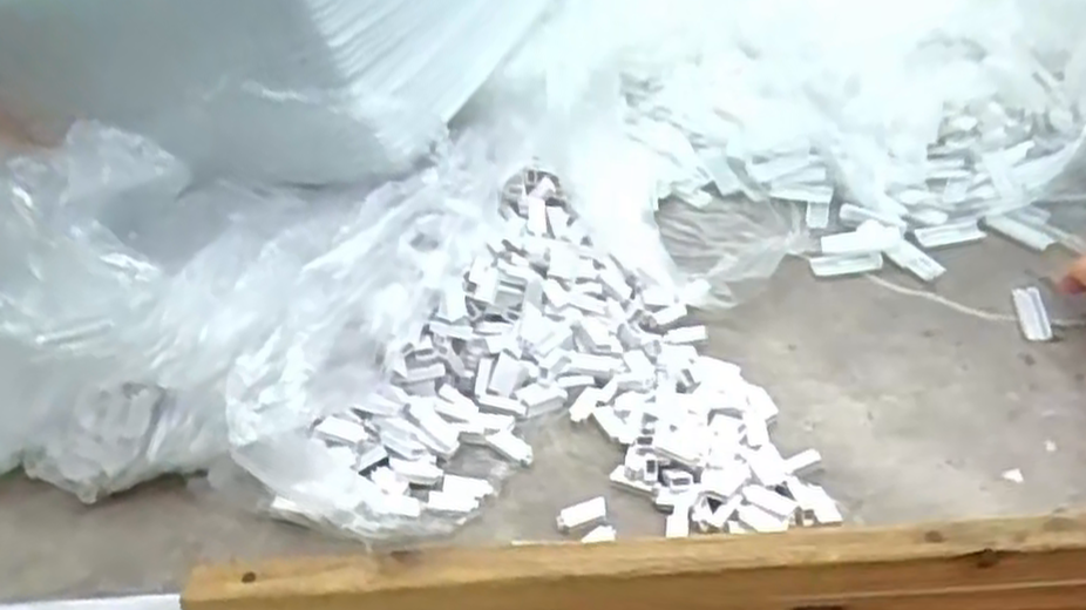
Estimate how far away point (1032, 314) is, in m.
0.52
